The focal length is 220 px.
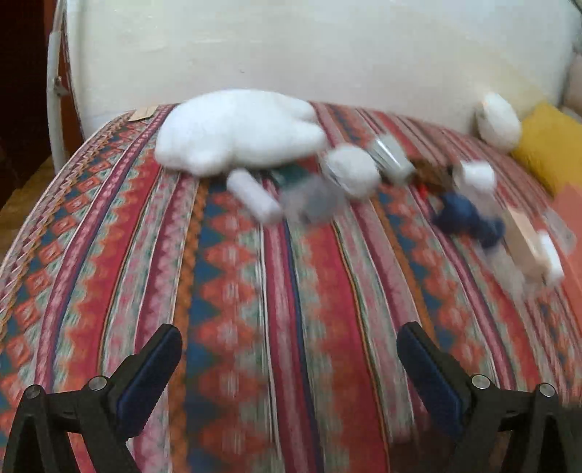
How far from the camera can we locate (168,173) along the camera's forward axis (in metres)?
0.241

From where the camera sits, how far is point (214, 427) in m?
0.098

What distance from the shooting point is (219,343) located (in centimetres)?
13.6

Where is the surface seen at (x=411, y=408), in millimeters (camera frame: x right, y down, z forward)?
(87, 119, 112)

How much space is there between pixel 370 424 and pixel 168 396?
0.437 feet

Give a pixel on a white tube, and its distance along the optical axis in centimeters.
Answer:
[255,197], 20.2 centimeters

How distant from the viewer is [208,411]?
0.105 metres

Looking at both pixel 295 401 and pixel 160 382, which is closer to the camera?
pixel 160 382

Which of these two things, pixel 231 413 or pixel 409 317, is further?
pixel 409 317

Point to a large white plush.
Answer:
(240,135)

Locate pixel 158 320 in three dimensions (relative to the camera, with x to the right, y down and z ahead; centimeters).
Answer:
(-9.6, 5.7, 13.8)

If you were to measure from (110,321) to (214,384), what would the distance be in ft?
0.317

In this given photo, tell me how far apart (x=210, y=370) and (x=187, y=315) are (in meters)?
0.043

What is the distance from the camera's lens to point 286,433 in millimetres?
102

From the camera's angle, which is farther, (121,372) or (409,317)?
(409,317)

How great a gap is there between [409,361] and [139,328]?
172mm

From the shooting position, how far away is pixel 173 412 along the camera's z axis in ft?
0.326

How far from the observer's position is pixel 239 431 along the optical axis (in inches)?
3.90

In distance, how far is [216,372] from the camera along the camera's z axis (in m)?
0.123

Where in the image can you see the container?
(559,230)
